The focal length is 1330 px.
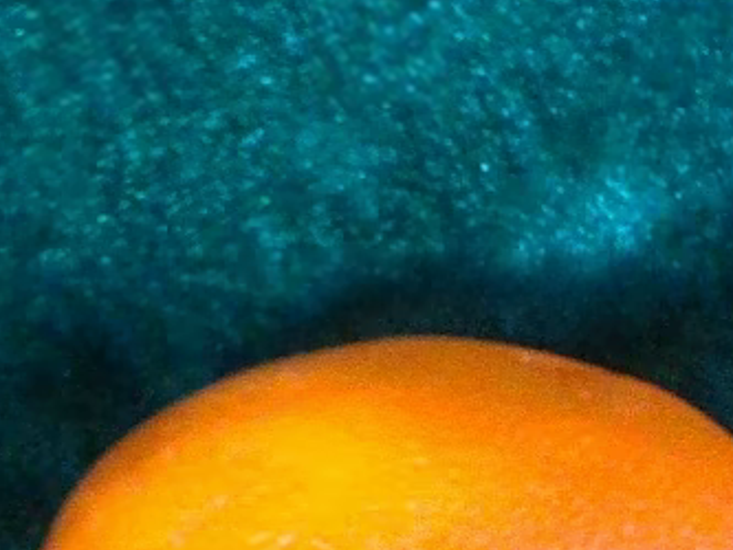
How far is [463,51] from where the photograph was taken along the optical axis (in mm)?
123

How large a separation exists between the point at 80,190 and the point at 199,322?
0.017 meters

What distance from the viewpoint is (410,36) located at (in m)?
0.122

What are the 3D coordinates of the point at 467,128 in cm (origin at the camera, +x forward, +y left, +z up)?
(12.5, -0.9, 1.3)

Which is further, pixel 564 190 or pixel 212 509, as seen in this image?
pixel 564 190

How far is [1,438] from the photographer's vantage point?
0.132m

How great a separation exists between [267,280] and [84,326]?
0.018 m

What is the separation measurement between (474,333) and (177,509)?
1.72 inches

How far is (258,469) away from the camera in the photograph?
0.319ft

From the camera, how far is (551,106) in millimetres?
125

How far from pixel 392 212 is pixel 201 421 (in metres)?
0.033

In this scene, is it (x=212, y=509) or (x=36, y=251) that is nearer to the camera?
(x=212, y=509)

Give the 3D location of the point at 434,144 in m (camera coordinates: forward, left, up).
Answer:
(0.125, -0.006, 0.012)

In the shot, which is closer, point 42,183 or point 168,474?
point 168,474

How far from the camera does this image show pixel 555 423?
9.9cm

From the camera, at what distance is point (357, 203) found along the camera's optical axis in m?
0.127

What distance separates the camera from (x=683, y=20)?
123 mm

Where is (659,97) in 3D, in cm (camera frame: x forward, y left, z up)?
(12.5, -2.7, 1.6)

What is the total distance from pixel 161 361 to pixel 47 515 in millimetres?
21

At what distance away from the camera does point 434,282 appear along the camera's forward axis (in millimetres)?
130
